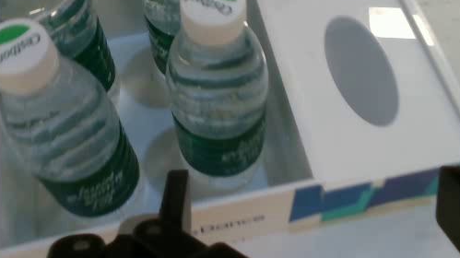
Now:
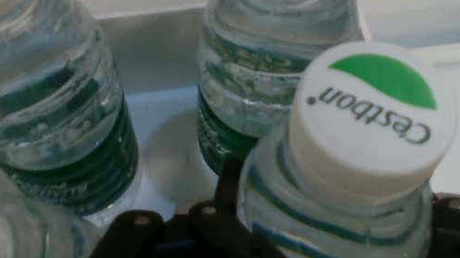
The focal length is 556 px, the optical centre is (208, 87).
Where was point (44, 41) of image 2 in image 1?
out of view
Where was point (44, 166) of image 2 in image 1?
hidden
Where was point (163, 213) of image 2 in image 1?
[136, 111]
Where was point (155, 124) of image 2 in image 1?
[128, 57]
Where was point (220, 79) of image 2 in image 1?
out of view
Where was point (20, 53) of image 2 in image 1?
out of view
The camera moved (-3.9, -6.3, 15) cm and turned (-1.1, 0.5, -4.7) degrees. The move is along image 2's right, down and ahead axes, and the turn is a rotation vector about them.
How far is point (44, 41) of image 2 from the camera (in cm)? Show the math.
Same point in image 1: out of view, so can't triangulate
Depth by eye ~ 17.2 cm
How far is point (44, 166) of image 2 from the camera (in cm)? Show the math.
Same point in image 1: hidden, so can't triangulate
Depth by eye ~ 20.9 cm
